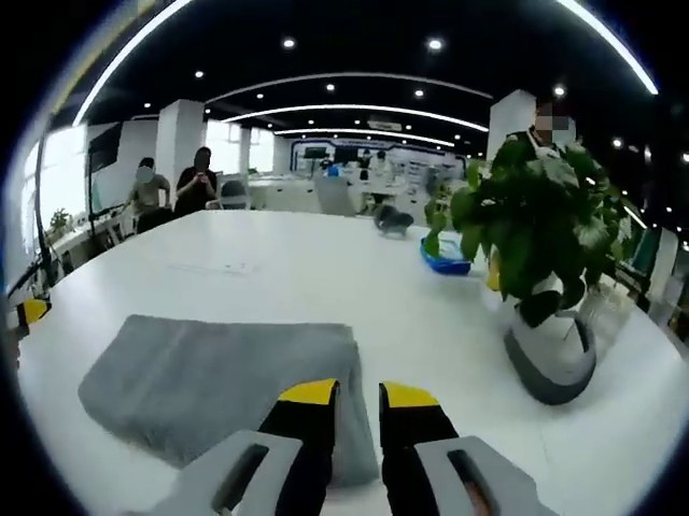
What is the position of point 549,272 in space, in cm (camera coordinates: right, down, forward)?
(25.5, -0.1, 21.6)

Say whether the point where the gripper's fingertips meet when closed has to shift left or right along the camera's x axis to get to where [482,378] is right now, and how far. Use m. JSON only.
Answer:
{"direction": "right", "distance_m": 0.142}

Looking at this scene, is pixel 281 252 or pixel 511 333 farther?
pixel 281 252

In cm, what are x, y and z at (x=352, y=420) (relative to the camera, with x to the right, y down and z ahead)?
(-0.1, 12.9, 16.9)

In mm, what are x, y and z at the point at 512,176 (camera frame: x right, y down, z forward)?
(226, -138, 244)

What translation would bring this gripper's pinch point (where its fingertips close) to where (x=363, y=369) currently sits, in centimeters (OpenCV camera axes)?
(-0.1, 5.0, 10.7)

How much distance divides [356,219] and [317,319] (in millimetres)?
672

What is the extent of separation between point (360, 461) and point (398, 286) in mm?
321

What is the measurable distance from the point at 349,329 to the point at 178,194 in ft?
8.028

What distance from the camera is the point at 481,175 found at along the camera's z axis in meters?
0.333

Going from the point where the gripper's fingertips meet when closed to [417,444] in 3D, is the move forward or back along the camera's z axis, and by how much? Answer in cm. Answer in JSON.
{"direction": "back", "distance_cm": 7.3}

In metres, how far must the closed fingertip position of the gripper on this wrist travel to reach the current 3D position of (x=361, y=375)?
0.111

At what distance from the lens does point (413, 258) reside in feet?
1.834

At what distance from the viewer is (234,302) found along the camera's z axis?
0.322 metres

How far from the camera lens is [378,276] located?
0.448 m

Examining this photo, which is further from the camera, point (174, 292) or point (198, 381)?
point (174, 292)

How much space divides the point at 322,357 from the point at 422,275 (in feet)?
1.004

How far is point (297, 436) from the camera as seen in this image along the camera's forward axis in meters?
0.059

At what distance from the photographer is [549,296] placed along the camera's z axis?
0.235 m

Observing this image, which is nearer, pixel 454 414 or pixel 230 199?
pixel 454 414

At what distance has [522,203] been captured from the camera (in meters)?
0.239

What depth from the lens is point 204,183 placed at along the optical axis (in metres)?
1.765

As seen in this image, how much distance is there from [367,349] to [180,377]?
22.5cm

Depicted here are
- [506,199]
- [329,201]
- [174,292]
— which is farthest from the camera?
[329,201]

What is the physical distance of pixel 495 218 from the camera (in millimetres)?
278

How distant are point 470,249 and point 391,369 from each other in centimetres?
21.1

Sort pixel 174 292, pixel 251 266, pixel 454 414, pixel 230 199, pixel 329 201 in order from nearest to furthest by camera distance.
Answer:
pixel 454 414, pixel 174 292, pixel 251 266, pixel 329 201, pixel 230 199
